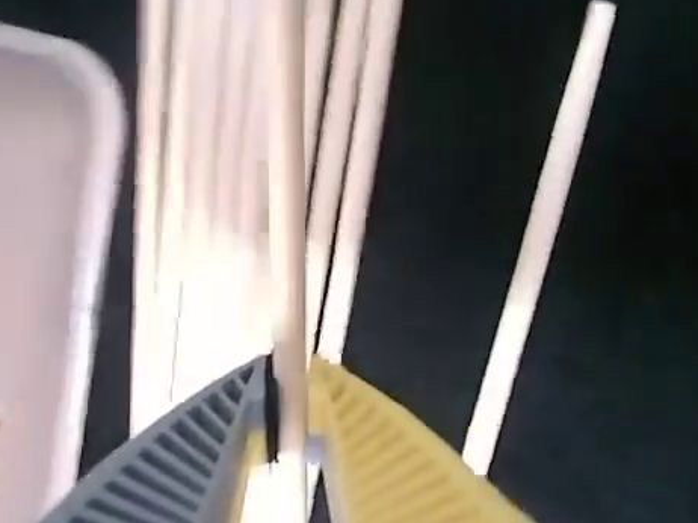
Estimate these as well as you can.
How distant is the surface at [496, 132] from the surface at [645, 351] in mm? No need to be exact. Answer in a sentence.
My estimate is 55 mm.
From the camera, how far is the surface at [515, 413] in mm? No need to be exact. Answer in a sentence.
It's roughly 157 mm from the lens.
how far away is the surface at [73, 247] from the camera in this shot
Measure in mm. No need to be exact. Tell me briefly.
Roughly 164 mm.
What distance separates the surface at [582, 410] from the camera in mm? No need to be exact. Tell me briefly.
Looks like 153 mm.
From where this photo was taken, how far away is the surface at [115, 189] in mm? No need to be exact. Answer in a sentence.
I'd estimate 170 mm.
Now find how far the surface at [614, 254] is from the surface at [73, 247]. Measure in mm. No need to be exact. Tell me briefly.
About 123 mm apart.
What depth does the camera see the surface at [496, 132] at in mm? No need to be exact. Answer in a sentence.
That's 147 mm.
